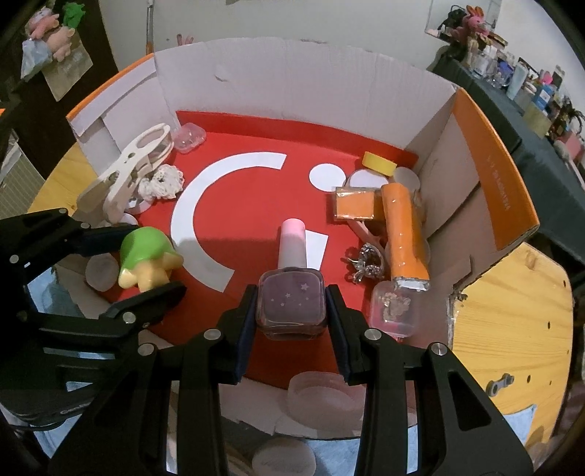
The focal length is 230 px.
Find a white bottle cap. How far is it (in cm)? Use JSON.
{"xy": [293, 238], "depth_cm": 13.8}
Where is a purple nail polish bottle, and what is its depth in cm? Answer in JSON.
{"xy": [291, 294], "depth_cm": 10.6}
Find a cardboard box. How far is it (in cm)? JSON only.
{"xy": [480, 210], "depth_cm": 8.4}
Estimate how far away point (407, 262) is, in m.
0.12
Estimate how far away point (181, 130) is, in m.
0.20
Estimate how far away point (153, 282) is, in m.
0.11
